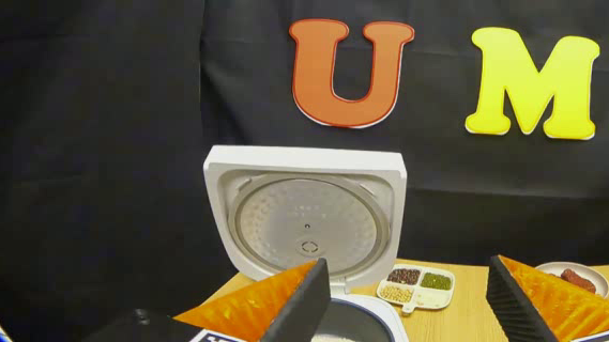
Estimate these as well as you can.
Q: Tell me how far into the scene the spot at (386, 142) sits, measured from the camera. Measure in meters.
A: around 0.819 m
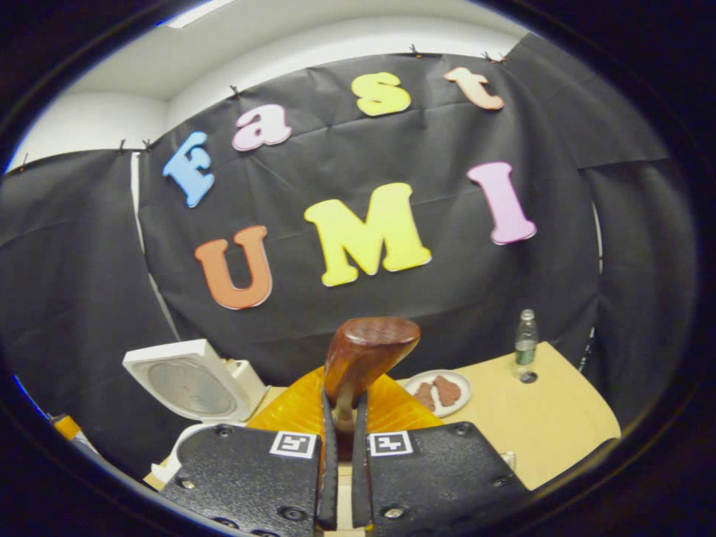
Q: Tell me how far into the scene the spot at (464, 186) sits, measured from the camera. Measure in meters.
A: around 0.707 m
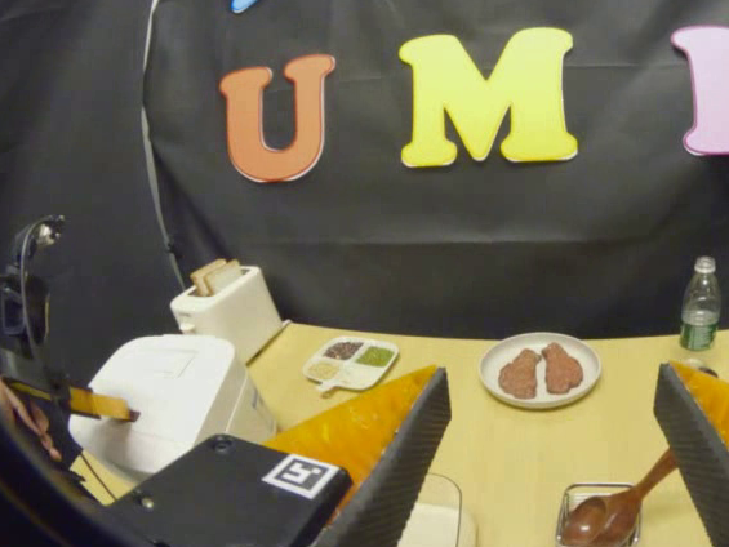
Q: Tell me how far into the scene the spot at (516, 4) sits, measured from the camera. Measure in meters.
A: around 0.639 m
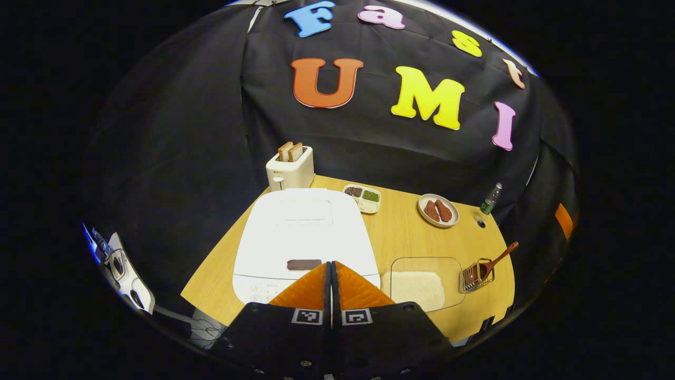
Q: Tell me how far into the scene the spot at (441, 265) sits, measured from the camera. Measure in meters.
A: around 0.393 m
